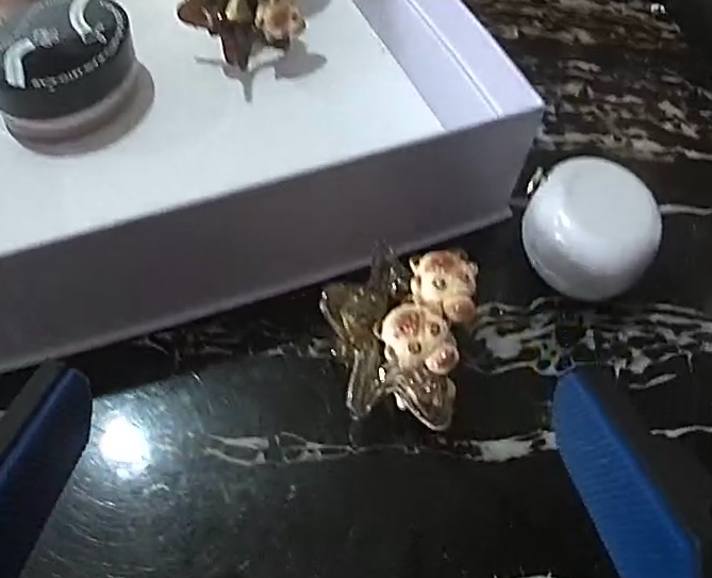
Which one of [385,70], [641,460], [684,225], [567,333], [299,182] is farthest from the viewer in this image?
[385,70]

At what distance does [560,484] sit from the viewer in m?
0.200

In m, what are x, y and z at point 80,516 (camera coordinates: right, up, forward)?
(-0.083, -0.073, 0.181)

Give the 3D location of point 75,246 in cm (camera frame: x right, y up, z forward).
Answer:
(-7.6, 1.0, 16.6)

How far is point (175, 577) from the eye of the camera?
0.576ft

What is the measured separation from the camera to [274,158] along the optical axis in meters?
0.256

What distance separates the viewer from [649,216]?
0.213m

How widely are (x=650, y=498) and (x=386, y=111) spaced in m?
0.222

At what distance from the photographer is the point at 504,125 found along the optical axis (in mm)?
202

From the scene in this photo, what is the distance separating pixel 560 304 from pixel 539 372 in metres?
0.030

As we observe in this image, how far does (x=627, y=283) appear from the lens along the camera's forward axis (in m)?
0.216

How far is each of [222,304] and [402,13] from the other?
0.152 metres

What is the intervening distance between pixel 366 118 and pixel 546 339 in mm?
119

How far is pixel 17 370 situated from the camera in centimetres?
20.2

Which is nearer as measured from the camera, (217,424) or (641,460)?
(641,460)

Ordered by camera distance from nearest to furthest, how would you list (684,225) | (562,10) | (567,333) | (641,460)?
(641,460) → (567,333) → (684,225) → (562,10)

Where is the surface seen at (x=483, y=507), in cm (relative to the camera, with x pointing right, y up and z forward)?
(4.0, -6.9, 19.5)

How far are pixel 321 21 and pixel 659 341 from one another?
0.214 meters

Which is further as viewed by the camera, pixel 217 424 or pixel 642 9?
pixel 642 9

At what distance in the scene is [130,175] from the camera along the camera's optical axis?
0.245 m

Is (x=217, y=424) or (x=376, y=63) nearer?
(x=217, y=424)

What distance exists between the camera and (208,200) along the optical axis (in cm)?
17.3

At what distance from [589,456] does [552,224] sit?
0.125m
